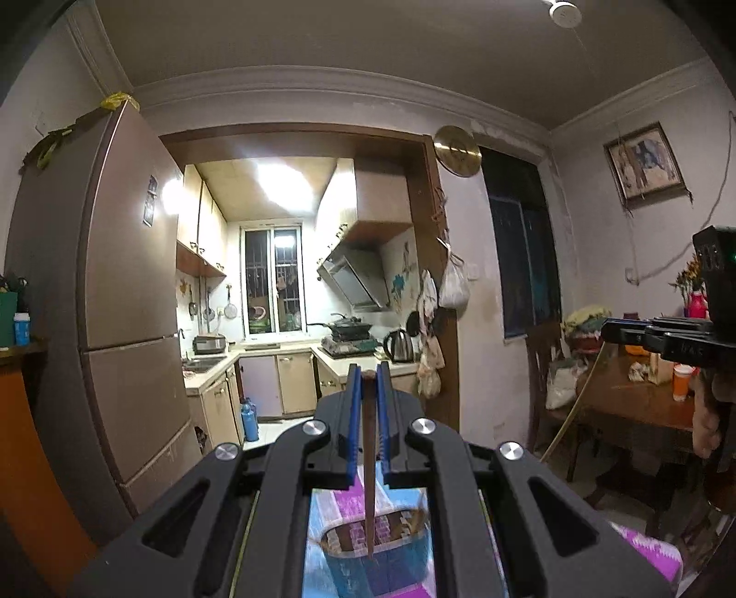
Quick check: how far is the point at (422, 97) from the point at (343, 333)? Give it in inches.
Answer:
71 inches
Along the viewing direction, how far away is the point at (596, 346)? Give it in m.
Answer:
1.48 meters
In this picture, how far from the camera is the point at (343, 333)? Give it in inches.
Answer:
86 inches
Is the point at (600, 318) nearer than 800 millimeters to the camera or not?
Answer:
Nope
